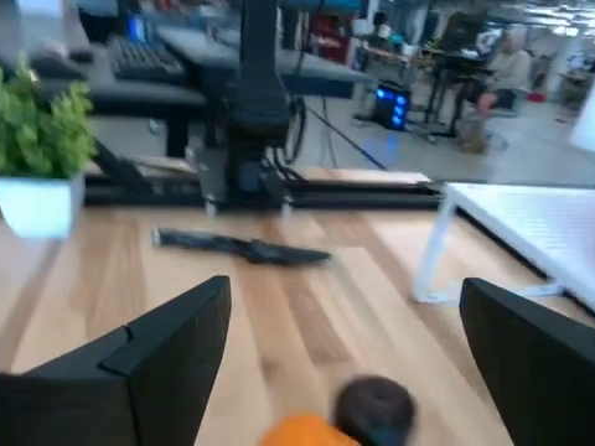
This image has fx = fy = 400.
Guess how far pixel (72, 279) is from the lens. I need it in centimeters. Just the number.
38.7
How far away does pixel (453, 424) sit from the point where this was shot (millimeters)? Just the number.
302
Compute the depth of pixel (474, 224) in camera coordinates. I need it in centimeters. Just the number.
65.3
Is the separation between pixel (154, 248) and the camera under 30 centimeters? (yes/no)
No.
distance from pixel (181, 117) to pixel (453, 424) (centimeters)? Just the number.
77.9
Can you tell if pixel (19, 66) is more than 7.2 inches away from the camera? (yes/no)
Yes.
